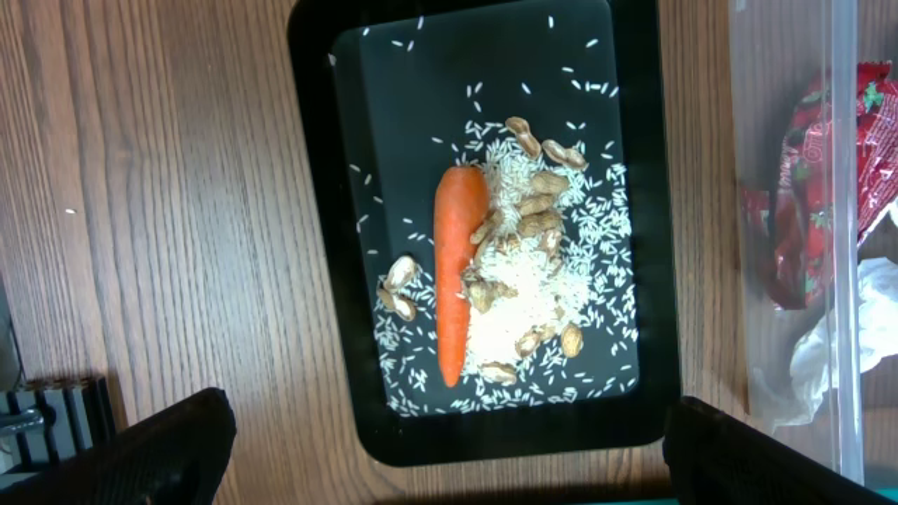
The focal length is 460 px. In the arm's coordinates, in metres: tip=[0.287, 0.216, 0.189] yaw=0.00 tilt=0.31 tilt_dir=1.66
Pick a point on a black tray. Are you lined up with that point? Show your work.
Black tray: at (615, 421)
Where the gripper would land: (457, 270)
Error right in the picture ~ 0.102 m
Error up in the picture ~ -0.099 m
Picture right, in the arm's axes = (cos(yaw), sin(yaw)) = (cos(0.00), sin(0.00)) = (1.000, 0.000)
Picture up, in the arm's axes = (-sin(yaw), cos(yaw)) = (0.000, 1.000)
Move = error right * picture right + error up * picture up = 0.102 * (1.000, 0.000) + (-0.099) * (0.000, 1.000) = (0.102, -0.099) m
Target = tip + move = (0.287, 0.216) + (0.102, -0.099) = (0.389, 0.117) m
Length of the move = sqrt(0.102**2 + (-0.099)**2) = 0.142 m
Lined up (within 0.02 m)? 0.142 >= 0.02, so no
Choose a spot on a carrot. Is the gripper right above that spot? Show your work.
Carrot: at (463, 194)
Where the gripper would land: (457, 270)
Error right in the picture ~ 0.003 m
Error up in the picture ~ 0.044 m
Picture right, in the arm's axes = (cos(yaw), sin(yaw)) = (cos(0.00), sin(0.00)) = (1.000, 0.000)
Picture up, in the arm's axes = (-sin(yaw), cos(yaw)) = (0.000, 1.000)
Move = error right * picture right + error up * picture up = 0.003 * (1.000, 0.000) + 0.044 * (0.000, 1.000) = (0.003, 0.044) m
Target = tip + move = (0.287, 0.216) + (0.003, 0.044) = (0.290, 0.260) m
Length of the move = sqrt(0.003**2 + 0.044**2) = 0.044 m
Lined up (within 0.02 m)? 0.044 >= 0.02, so no
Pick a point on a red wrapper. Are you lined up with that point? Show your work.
Red wrapper: at (790, 237)
Where the gripper would land: (457, 270)
Error right in the picture ~ 0.176 m
Error up in the picture ~ 0.024 m
Picture right, in the arm's axes = (cos(yaw), sin(yaw)) = (cos(0.00), sin(0.00)) = (1.000, 0.000)
Picture up, in the arm's axes = (-sin(yaw), cos(yaw)) = (0.000, 1.000)
Move = error right * picture right + error up * picture up = 0.176 * (1.000, 0.000) + 0.024 * (0.000, 1.000) = (0.176, 0.024) m
Target = tip + move = (0.287, 0.216) + (0.176, 0.024) = (0.463, 0.240) m
Length of the move = sqrt(0.176**2 + 0.024**2) = 0.178 m
Lined up (within 0.02 m)? 0.178 >= 0.02, so no
